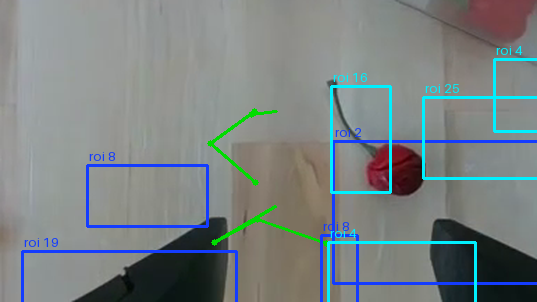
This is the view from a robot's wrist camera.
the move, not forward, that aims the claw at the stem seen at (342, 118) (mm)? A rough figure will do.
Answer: 11 millimetres right / 8 millimetres up.
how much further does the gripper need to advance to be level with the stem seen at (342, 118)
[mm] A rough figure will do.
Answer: About 80 millimetres.
